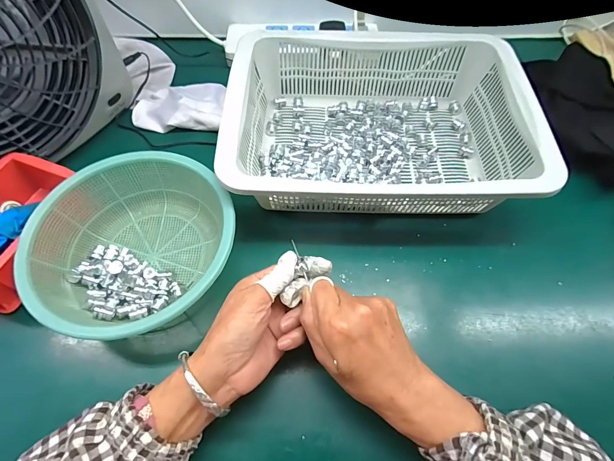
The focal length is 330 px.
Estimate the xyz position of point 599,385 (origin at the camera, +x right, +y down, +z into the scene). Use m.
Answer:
(0.265, 0.141, 0.301)

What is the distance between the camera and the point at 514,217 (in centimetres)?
39.1

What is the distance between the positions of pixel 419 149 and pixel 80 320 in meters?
0.41

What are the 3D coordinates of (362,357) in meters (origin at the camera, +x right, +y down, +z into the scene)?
(0.039, 0.088, 0.232)

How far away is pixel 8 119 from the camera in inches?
14.23

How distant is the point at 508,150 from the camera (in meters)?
0.37

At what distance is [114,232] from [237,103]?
19.9 cm

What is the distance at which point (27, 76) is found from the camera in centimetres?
34.8

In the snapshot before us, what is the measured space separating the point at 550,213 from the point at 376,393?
1.064 ft

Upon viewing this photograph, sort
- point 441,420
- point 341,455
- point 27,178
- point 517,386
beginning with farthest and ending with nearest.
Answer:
point 27,178 → point 517,386 → point 341,455 → point 441,420

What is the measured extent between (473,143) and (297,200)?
25.4 centimetres

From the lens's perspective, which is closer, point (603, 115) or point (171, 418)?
point (171, 418)

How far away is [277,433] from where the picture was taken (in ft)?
0.93

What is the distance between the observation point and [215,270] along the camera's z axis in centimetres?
29.0

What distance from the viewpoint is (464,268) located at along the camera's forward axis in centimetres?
35.8

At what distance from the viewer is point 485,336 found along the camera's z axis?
0.33 meters

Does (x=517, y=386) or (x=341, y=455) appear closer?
(x=341, y=455)

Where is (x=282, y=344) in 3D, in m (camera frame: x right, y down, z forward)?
(-0.019, 0.091, 0.267)

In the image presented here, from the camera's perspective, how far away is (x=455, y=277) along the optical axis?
0.35 meters

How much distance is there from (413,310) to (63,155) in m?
0.47

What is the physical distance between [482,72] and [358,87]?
0.527 ft

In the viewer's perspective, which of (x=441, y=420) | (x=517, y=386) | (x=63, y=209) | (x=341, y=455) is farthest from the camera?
(x=63, y=209)

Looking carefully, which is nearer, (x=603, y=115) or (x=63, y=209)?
(x=63, y=209)
